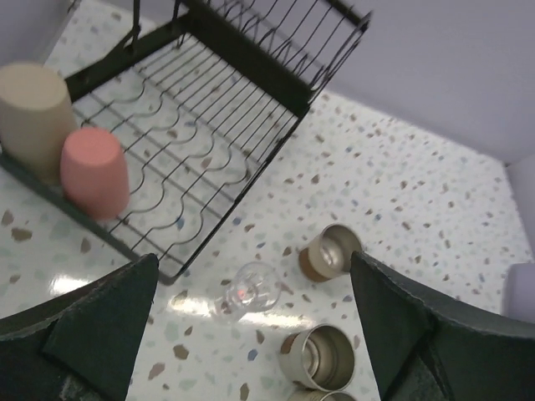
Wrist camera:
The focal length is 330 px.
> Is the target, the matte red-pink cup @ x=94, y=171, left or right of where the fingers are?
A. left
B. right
A. left
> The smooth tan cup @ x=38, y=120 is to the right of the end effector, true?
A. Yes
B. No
B. No
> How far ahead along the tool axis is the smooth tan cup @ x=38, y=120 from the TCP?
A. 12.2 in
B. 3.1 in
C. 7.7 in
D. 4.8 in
C. 7.7 in
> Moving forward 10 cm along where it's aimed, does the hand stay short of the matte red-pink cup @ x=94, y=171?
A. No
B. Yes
B. Yes
